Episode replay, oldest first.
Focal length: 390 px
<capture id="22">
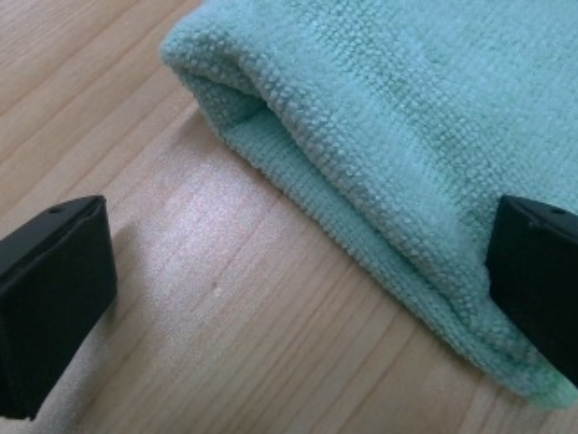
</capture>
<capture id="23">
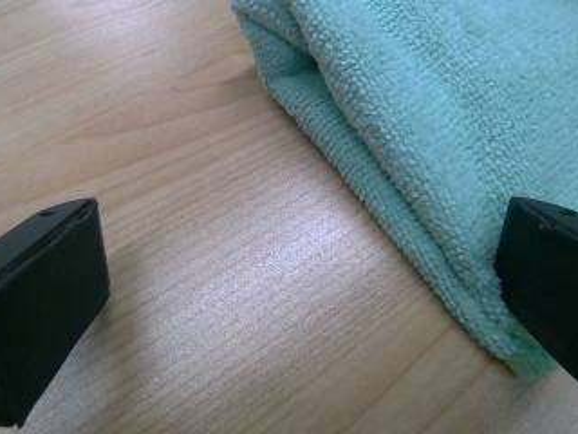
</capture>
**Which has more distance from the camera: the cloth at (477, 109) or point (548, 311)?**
the cloth at (477, 109)

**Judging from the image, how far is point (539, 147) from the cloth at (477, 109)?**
2 cm

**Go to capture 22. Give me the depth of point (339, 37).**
9 cm

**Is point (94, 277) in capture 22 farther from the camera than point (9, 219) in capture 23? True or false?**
false

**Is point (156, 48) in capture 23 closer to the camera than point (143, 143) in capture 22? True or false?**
false

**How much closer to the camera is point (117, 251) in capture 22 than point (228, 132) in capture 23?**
2 cm

